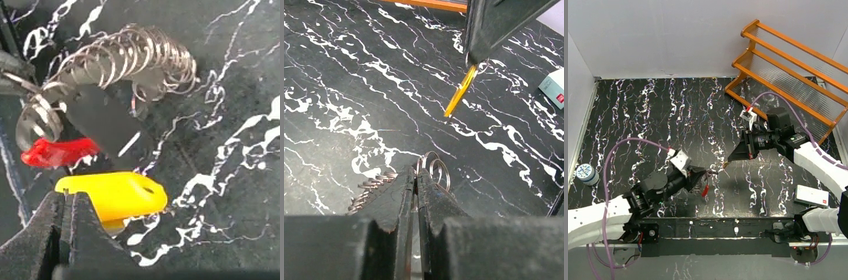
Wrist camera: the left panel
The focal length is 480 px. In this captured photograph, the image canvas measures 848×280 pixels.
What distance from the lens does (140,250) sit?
13.54 inches

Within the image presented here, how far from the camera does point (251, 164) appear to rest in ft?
0.963

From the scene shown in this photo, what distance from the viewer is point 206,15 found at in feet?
1.058

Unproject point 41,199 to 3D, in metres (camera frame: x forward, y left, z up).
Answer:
(0.423, 0.089, -0.053)

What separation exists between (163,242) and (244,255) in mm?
60

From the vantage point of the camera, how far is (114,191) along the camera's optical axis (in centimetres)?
16.5

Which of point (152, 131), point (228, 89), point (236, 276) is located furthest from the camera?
point (152, 131)

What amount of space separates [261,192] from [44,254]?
0.217 meters

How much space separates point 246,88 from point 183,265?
0.121 m

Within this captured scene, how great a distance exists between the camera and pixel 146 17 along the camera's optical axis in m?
0.356

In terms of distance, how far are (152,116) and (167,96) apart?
1.9 centimetres

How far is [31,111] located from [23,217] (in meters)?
0.236

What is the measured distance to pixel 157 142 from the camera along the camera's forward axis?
1.120ft

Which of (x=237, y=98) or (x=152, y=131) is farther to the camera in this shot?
(x=152, y=131)

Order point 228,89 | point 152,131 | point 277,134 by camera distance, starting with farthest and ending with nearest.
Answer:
1. point 152,131
2. point 228,89
3. point 277,134

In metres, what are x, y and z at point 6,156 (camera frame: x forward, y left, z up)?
(0.462, 0.132, -0.016)

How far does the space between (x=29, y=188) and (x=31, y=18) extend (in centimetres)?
16.2

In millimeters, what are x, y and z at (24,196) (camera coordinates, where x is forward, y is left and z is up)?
(439, 108, -53)

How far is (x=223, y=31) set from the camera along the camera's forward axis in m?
0.313

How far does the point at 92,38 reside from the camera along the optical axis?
393 millimetres

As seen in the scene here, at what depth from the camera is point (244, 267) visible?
29.1 centimetres

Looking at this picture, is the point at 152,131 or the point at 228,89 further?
the point at 152,131
